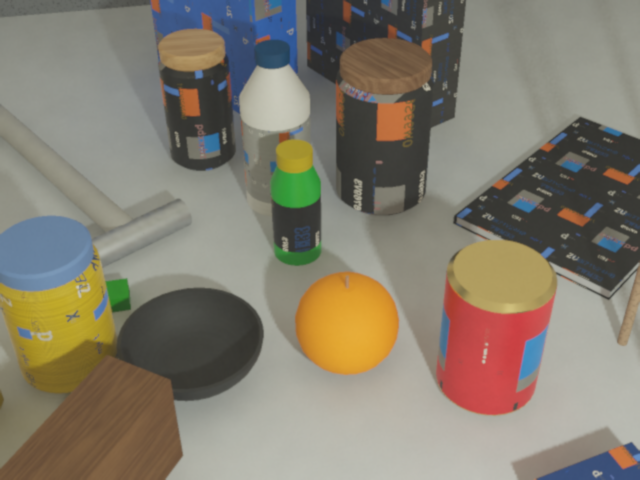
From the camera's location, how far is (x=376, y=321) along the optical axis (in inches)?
24.93

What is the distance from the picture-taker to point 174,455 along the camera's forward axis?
60.4 centimetres

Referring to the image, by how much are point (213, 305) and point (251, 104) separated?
0.181 metres

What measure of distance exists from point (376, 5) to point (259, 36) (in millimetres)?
124

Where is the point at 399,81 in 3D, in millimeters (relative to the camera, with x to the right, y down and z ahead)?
(66, -132, 738)

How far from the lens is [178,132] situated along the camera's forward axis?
85.8 centimetres

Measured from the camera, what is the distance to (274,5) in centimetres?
88.5

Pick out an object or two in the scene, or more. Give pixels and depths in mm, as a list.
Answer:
- bowl [194,340]: 698 mm
- book [570,206]: 819 mm

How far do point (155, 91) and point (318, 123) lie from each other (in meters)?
0.200

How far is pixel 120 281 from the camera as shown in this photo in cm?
73.8

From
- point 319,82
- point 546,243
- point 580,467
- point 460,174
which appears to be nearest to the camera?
point 580,467

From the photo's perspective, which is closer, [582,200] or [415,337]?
[415,337]

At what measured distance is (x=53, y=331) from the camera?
61.5 centimetres

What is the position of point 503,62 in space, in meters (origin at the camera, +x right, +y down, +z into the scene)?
(0.219, -0.212, 1.060)

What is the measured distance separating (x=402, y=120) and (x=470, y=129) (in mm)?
206

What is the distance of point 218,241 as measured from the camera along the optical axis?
801 millimetres

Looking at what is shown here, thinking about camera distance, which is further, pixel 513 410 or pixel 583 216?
pixel 583 216

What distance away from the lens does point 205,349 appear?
69.0 cm
